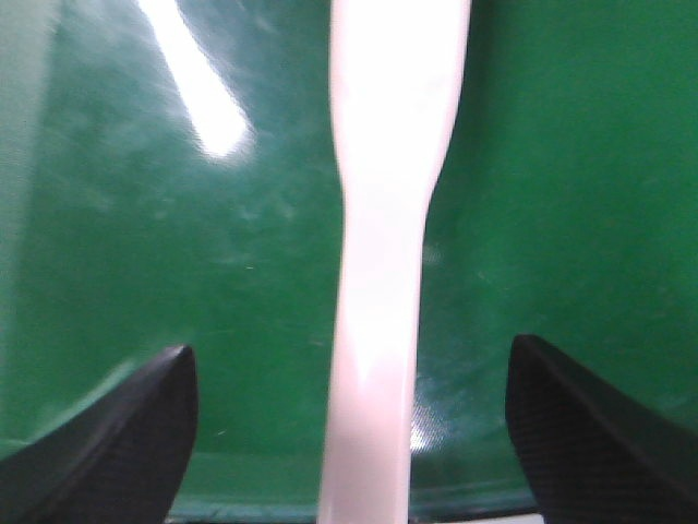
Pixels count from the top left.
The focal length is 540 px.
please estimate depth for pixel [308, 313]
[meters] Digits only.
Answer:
0.232
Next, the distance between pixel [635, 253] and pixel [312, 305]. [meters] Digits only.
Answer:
0.135
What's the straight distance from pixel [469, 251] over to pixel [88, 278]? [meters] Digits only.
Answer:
0.160
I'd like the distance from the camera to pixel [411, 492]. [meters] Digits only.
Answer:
0.237
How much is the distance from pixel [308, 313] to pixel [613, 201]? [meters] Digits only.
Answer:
0.133
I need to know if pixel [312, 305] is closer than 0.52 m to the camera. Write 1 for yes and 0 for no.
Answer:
1
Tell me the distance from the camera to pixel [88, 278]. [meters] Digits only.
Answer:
0.229
